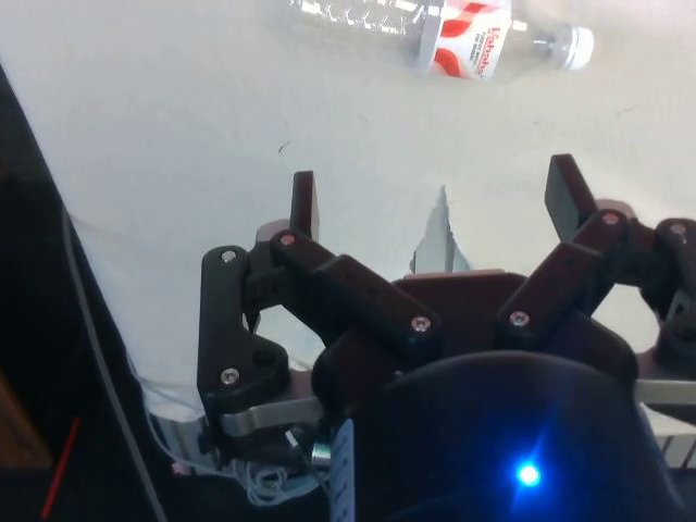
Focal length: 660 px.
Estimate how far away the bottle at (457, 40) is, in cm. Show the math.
True size ≈ 20.8 cm
Endpoints: (321, 40), (593, 40)
Size in the image = 593 - 321 = 272 px
Distance from the camera = focal length · true size / size in the image = 660 · 20.8 / 272 = 50.5 cm
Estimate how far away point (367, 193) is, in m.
0.639
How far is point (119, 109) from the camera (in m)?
0.582
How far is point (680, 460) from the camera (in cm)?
94.7
